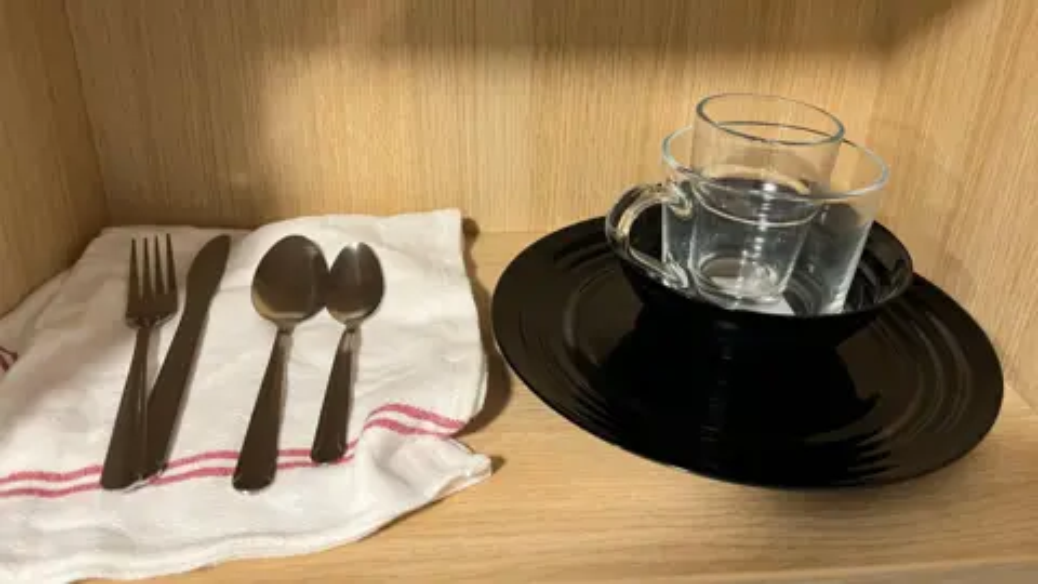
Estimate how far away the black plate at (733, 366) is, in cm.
50.3
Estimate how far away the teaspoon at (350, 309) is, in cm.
55.5
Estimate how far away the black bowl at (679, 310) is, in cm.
48.5
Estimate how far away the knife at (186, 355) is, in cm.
51.4
